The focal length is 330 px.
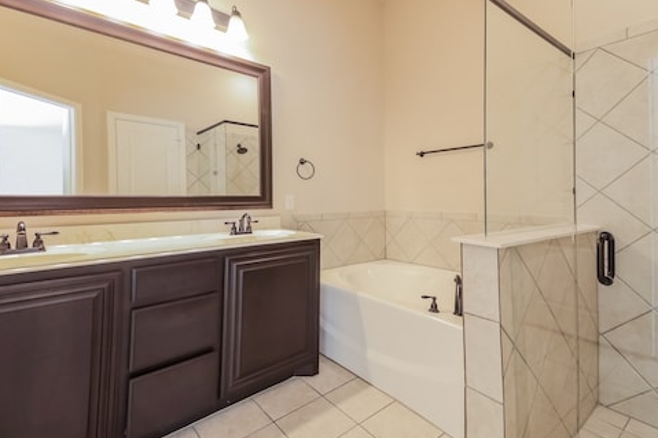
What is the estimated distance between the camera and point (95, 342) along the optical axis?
1288mm

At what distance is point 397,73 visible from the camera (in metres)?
2.77

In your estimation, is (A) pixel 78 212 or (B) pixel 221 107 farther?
(B) pixel 221 107

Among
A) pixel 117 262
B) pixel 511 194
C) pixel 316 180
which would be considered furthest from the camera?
pixel 316 180

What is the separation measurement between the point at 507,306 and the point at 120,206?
183cm

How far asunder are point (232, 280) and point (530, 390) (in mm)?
1350

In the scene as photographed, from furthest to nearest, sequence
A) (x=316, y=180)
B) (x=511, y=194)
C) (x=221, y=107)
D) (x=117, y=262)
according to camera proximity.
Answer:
(x=316, y=180) > (x=221, y=107) > (x=511, y=194) > (x=117, y=262)

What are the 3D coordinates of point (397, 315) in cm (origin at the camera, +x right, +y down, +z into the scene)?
(37, 50, 171)

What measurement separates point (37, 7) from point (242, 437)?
2.12 m

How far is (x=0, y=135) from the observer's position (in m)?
1.46

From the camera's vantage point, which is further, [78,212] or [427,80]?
[427,80]

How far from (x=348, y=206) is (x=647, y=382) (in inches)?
79.2

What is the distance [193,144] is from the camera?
1.96m

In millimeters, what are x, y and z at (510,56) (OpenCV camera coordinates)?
(934, -831, 1590)

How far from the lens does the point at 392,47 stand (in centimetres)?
280

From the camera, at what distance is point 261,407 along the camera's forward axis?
1.70m

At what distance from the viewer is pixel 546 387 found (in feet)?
4.32

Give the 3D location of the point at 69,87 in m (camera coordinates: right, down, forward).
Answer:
(-1.22, -0.63, 1.60)

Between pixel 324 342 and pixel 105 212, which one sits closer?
pixel 105 212

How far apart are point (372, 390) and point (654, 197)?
1720 millimetres

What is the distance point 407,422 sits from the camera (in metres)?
1.56

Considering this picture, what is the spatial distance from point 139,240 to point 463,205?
203cm

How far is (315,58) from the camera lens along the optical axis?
2442 millimetres
